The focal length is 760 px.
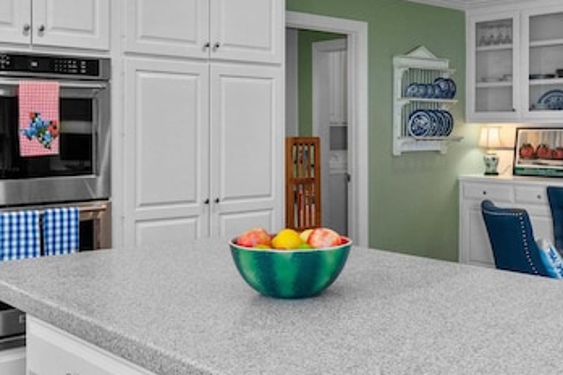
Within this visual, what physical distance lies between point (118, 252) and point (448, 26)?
4.71 meters

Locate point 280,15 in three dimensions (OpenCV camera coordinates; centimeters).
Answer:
(0, -100, 438)

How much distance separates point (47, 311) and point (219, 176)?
91.1 inches

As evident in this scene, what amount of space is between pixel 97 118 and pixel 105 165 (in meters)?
0.23

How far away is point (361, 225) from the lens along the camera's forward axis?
19.4 ft

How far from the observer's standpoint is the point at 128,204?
387 centimetres

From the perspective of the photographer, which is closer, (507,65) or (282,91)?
(282,91)

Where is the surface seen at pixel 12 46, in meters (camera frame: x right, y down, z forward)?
(-1.20, -0.64, 3.48)

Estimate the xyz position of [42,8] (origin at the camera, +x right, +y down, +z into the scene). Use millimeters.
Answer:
(-1090, -822, 3539)

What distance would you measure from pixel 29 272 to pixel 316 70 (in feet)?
17.5

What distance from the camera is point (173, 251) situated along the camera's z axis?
2.64 m

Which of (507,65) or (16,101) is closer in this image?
(16,101)

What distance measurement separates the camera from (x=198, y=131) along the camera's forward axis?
407cm

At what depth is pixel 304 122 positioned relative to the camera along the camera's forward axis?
24.1ft

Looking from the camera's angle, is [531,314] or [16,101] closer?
[531,314]

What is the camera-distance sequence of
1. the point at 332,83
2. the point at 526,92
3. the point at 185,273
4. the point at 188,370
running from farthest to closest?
the point at 332,83 > the point at 526,92 > the point at 185,273 > the point at 188,370

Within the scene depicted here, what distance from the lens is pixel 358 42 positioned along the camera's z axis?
588cm

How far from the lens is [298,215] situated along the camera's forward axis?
5351mm

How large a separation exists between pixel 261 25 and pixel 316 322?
9.47 feet

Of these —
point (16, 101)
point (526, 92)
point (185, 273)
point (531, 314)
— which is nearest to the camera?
point (531, 314)

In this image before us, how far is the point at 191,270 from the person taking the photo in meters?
2.28

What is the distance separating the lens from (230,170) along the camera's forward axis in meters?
4.21

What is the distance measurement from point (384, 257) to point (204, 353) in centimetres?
112
